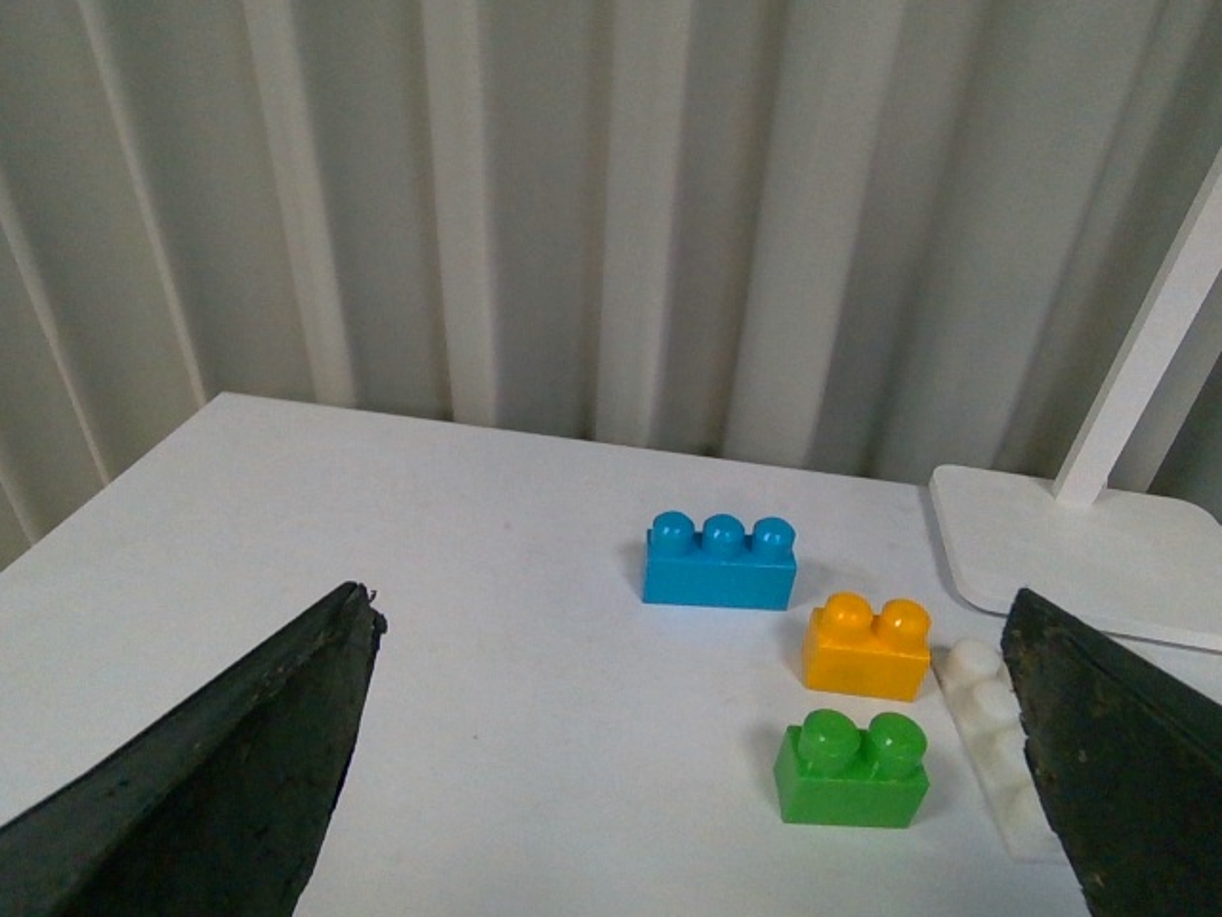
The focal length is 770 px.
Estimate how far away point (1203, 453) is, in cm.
65.6
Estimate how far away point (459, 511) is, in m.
0.593
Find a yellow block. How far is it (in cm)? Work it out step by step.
Pixel: (869, 644)
Opposite edges: (805, 639), (930, 653)
Size in pixels = sqrt((930 - 805)^2 + (653 - 639)^2) = 126 px
Real size ≈ 7.0 cm
Distance = focal length * real size / size in pixels = 770 * 7.0 / 126 = 42.8 cm
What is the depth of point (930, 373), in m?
0.658
